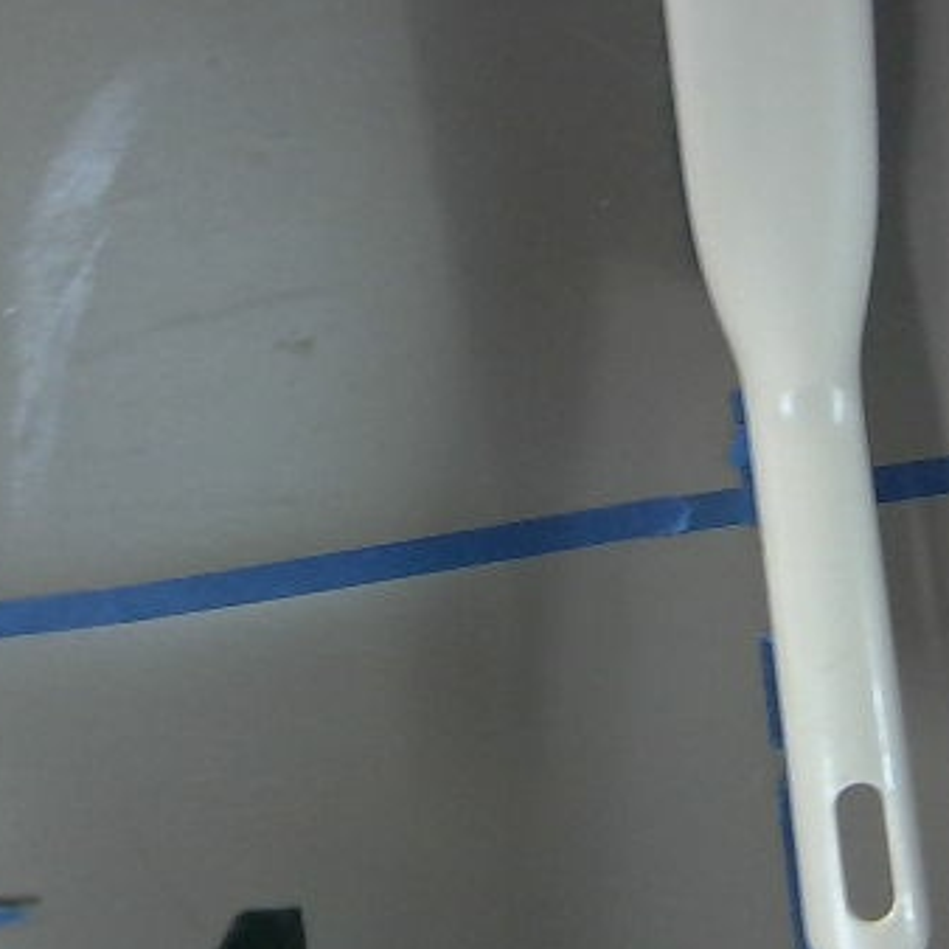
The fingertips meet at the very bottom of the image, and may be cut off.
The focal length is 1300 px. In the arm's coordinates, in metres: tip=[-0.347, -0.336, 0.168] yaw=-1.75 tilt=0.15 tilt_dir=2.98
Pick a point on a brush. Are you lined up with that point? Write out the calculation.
Brush: at (790, 214)
Where the gripper would land: (644, 514)
Gap right in the image: about 0.028 m
Gap up in the image: about 0.078 m
Image right, in the arm's axes = (cos(yaw), sin(yaw)) = (cos(-1.75), sin(-1.75)) = (-0.178, -0.984)
Image up, in the arm's axes = (-sin(yaw), cos(yaw)) = (0.984, -0.178)
Move = gap right * image right + gap up * image up = 0.028 * (-0.178, -0.984) + 0.078 * (0.984, -0.178) = (0.072, -0.041) m
New position = tip + move = (-0.347, -0.336) + (0.072, -0.041) = (-0.275, -0.377) m
Length of the move = sqrt(0.072^2 + (-0.041)^2) = 0.083 m
Lined up (within 0.02 m)? 0.083 >= 0.02, so no
